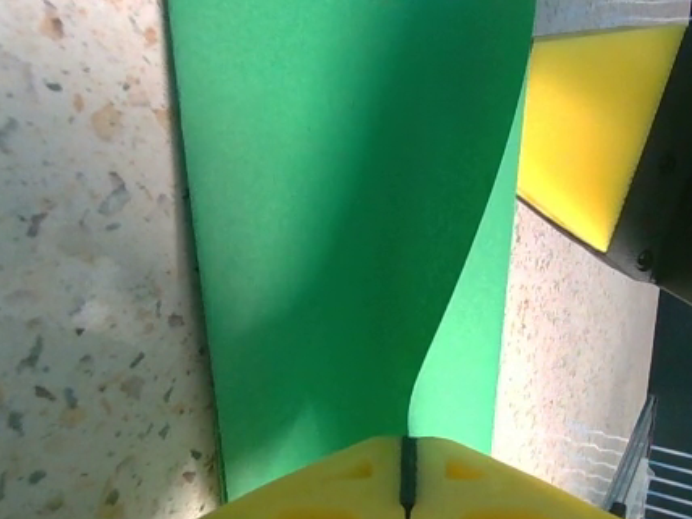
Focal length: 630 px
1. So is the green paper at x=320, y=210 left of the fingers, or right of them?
left
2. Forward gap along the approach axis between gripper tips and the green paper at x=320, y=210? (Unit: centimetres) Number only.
2.7
